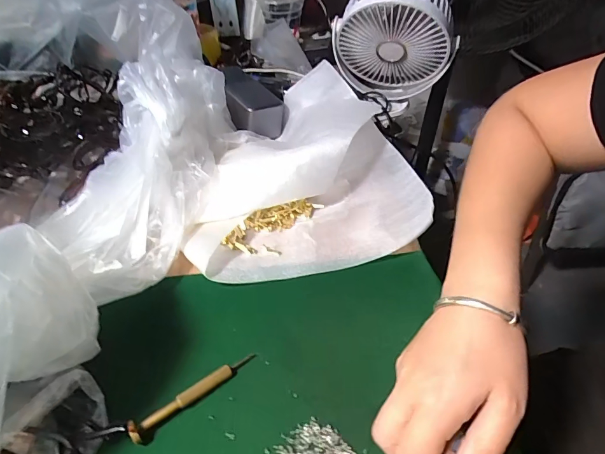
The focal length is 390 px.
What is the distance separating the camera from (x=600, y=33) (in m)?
1.20

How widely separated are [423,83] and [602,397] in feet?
1.37

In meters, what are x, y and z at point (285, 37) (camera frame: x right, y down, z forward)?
(-0.025, -0.285, 0.577)

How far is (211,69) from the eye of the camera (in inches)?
18.36

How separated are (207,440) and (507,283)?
218 mm

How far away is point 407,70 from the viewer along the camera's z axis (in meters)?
0.54

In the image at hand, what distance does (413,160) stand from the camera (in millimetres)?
1342

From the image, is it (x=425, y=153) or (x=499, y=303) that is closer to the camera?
(x=499, y=303)

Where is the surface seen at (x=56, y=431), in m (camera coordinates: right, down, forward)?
(-0.162, 0.135, 0.256)

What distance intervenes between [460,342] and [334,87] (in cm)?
33.3

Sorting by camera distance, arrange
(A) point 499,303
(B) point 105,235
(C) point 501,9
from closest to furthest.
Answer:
(A) point 499,303 → (B) point 105,235 → (C) point 501,9

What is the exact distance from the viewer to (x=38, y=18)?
46.9cm

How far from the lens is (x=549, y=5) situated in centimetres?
79.6

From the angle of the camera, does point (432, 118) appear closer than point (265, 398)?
No

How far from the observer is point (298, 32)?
763 millimetres

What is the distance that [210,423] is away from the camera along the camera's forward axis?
26.8 cm

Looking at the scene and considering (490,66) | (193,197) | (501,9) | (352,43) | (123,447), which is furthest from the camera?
(490,66)

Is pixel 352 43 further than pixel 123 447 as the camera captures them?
Yes

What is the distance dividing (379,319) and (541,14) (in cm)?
84.3

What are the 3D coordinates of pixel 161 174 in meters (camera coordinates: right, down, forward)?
(-0.136, -0.051, 0.369)

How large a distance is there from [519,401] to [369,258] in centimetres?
17.0

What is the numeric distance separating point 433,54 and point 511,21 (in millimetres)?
464

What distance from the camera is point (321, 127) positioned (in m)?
0.41
